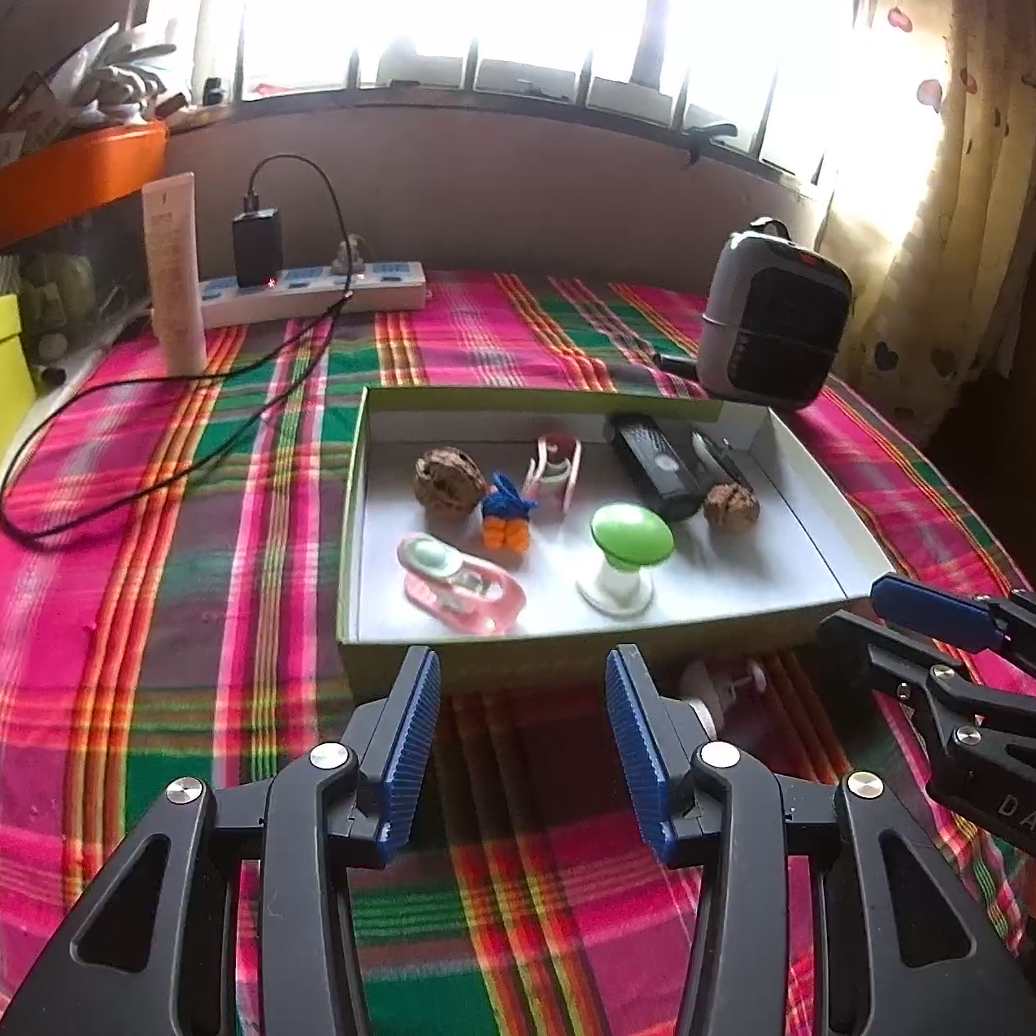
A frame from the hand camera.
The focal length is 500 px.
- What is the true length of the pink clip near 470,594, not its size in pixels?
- Roughly 4.6 cm
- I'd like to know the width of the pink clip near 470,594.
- Roughly 2.7 cm
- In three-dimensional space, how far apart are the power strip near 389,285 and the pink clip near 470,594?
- Roughly 32.5 cm
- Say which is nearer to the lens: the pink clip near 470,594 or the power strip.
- The pink clip
